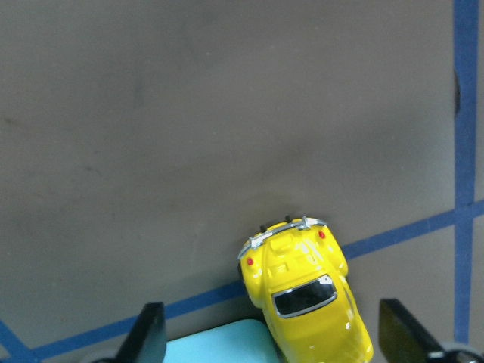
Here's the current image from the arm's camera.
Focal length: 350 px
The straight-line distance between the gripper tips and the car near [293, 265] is 2.8 centimeters.
